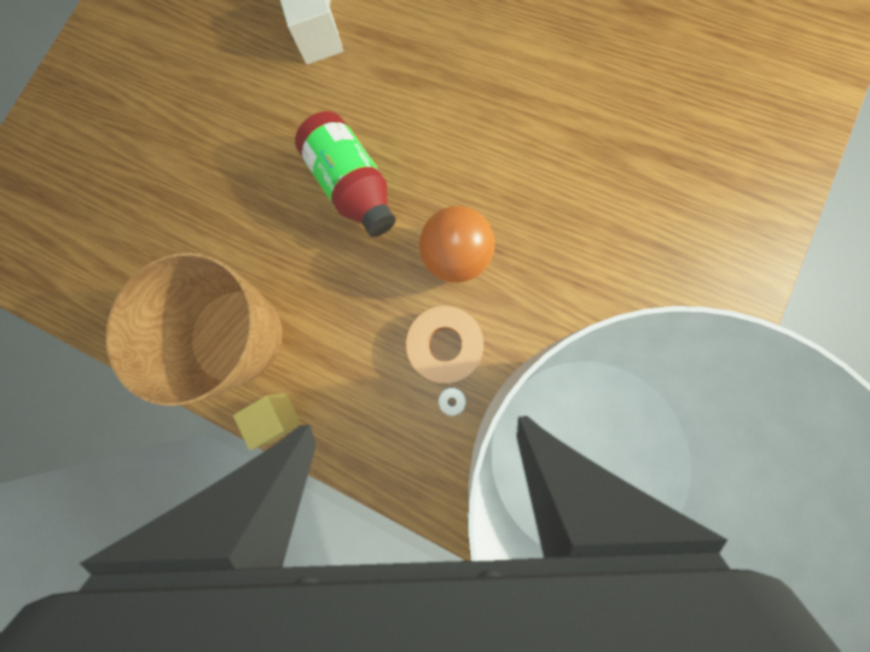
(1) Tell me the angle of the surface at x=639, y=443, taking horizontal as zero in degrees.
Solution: 0
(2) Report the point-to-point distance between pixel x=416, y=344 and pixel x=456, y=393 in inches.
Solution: 2.2
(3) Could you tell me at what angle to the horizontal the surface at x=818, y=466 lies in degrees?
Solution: 86
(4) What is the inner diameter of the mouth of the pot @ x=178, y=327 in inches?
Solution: 4.6
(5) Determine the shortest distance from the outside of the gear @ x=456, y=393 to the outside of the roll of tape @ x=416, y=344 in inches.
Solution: 0.2
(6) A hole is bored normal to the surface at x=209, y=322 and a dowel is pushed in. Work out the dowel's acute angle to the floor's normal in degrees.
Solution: 0
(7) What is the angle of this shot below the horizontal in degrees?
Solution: 81
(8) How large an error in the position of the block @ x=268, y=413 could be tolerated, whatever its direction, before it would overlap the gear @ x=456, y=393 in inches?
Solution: 5.3
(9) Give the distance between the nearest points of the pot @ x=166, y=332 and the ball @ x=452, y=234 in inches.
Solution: 5.6
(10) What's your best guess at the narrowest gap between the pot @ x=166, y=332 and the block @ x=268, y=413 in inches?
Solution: 0.8
